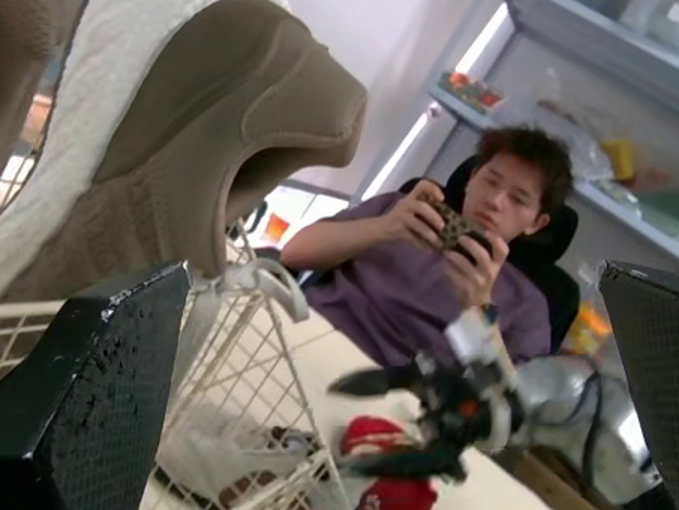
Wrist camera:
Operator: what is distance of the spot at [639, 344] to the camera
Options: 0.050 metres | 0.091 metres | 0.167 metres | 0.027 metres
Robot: 0.091 metres
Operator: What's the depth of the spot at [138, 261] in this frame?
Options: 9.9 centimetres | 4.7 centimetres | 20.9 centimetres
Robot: 20.9 centimetres
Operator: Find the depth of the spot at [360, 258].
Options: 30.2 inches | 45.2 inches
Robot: 45.2 inches
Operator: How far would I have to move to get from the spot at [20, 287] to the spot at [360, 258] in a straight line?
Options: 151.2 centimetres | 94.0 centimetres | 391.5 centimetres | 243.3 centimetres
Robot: 94.0 centimetres
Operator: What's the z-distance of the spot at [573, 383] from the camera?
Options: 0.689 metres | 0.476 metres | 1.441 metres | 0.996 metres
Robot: 0.476 metres
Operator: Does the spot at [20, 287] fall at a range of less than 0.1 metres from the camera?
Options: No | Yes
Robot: No
